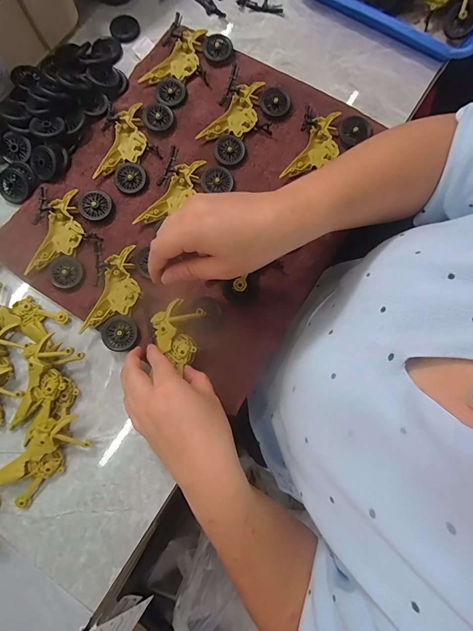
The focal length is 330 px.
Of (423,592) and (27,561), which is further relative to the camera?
(27,561)

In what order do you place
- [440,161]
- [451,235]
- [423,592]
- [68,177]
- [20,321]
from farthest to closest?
[68,177] > [20,321] > [440,161] > [451,235] > [423,592]

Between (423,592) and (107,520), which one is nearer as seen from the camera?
(423,592)

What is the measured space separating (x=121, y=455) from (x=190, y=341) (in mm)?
138

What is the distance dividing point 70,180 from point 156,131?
118 millimetres

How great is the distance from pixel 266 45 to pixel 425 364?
0.452m

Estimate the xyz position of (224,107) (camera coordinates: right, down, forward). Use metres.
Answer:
(-0.014, -0.253, 0.396)

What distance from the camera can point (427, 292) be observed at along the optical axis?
23.3 cm

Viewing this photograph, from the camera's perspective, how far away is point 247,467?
526mm

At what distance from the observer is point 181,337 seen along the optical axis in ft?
1.088

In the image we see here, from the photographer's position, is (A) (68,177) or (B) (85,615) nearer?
(B) (85,615)

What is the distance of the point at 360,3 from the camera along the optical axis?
406mm

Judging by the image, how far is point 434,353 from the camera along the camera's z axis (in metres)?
0.210

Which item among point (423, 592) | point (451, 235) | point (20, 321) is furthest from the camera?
point (20, 321)

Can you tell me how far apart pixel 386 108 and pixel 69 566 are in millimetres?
619

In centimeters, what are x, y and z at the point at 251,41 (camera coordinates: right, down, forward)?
(2.0, -36.6, 43.5)

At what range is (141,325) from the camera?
0.351 metres

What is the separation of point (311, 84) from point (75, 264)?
0.364 m

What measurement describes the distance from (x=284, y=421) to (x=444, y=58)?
486mm

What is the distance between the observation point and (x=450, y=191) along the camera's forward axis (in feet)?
0.966

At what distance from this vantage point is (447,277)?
22.6 centimetres

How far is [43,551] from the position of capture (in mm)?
319

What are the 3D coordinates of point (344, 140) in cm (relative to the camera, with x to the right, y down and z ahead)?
(12.9, -20.8, 38.8)
